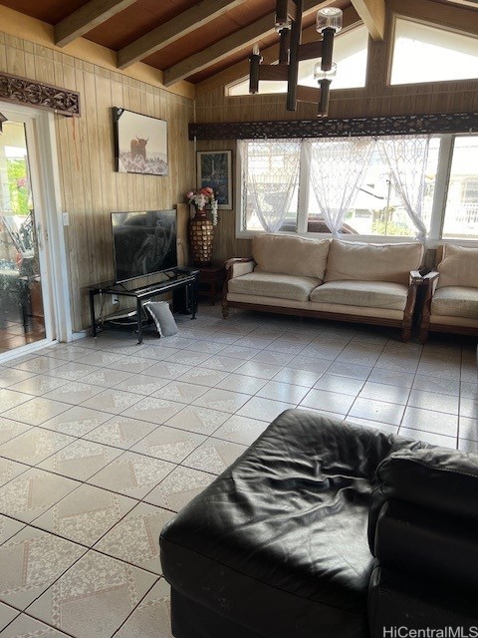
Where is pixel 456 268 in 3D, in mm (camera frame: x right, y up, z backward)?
(2240, 518, -4781)

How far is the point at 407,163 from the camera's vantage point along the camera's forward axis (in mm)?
5109

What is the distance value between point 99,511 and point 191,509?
0.87 m

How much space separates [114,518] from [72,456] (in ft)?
2.02

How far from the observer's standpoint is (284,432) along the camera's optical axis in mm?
1880

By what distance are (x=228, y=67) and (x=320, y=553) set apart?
5784 mm

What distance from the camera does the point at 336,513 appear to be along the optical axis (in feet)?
4.67

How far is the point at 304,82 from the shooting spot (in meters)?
5.40

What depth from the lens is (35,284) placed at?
13.9 feet

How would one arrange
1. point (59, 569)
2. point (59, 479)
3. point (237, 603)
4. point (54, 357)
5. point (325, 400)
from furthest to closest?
1. point (54, 357)
2. point (325, 400)
3. point (59, 479)
4. point (59, 569)
5. point (237, 603)

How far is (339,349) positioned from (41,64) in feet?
11.6

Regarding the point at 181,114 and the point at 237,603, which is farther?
the point at 181,114

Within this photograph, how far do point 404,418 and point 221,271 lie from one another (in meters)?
3.44

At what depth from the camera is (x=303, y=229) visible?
5832mm

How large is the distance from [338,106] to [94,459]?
4.66 m

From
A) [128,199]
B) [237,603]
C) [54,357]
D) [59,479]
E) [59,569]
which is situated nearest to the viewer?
[237,603]

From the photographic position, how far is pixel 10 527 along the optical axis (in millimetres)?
1959

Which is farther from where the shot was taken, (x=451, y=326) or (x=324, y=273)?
(x=324, y=273)

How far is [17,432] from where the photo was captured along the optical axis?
8.98 ft

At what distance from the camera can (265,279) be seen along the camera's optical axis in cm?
507

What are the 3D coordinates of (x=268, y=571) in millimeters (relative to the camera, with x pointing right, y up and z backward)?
(74, -640, -1177)

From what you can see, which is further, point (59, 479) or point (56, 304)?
point (56, 304)

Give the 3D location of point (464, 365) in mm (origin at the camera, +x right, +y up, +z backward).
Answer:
(1917, -394, -3947)
